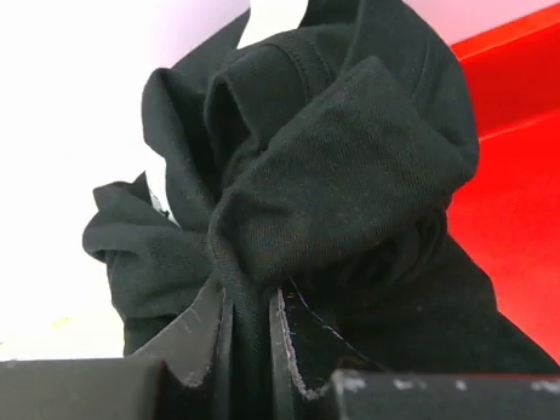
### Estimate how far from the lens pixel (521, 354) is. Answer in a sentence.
Pixel (521, 354) lies at roughly 14.9 centimeters from the camera.

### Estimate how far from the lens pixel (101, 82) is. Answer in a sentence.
Pixel (101, 82) lies at roughly 23.2 centimeters from the camera.

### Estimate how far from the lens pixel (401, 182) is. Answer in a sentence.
Pixel (401, 182) lies at roughly 11.8 centimeters from the camera.

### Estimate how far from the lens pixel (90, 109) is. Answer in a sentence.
Pixel (90, 109) lies at roughly 24.4 centimeters from the camera.

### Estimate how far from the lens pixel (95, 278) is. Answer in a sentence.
Pixel (95, 278) lies at roughly 35.9 centimeters from the camera.

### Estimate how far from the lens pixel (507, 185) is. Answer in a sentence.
Pixel (507, 185) lies at roughly 29.5 centimeters from the camera.

